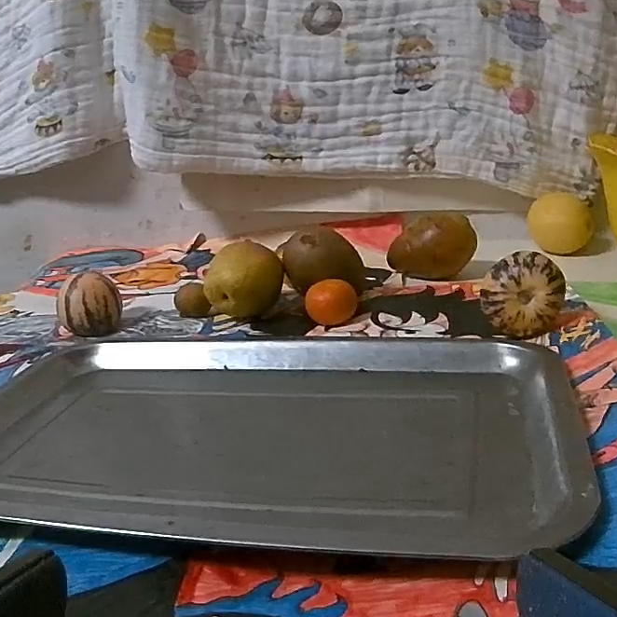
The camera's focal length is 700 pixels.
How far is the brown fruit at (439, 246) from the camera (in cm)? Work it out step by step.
True size: about 7.0 cm
Edges: (389, 246), (477, 246)
Size in pixels = 477 - 389 = 88 px
Distance from the camera = focal length * true size / size in pixels = 700 * 7.0 / 88 = 55.7 cm
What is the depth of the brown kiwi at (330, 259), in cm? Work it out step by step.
True size: about 5.5 cm
Edges: (282, 260), (362, 259)
Size in pixels = sqrt((362 - 282)^2 + (260 - 259)^2) = 80 px
Distance from the camera = focal length * true size / size in pixels = 700 * 5.5 / 80 = 48.1 cm
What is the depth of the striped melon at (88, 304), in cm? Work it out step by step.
True size: about 4.9 cm
Edges: (57, 304), (123, 304)
Size in pixels = 123 - 57 = 66 px
Distance from the camera = focal length * true size / size in pixels = 700 * 4.9 / 66 = 52.0 cm
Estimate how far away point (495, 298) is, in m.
0.399
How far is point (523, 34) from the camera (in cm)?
52.8
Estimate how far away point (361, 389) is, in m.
0.364
